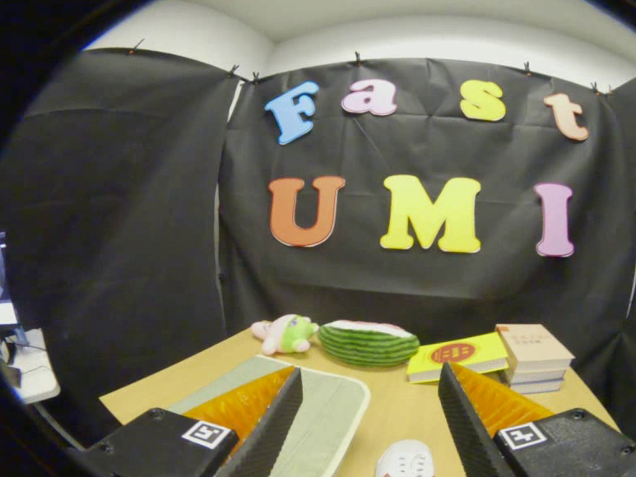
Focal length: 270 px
camera depth of the watermelon-slice cushion located at 368,342: 63.0cm
camera depth of the yellow book located at 458,356: 55.3cm
camera depth of the wooden table located at 399,413: 43.1cm
camera depth of the surface at 162,322: 88.9cm
camera depth of the surface at 161,183: 87.9cm
camera depth of the surface at 440,310: 80.2cm
the surface at 364,446 camera depth: 32.8cm
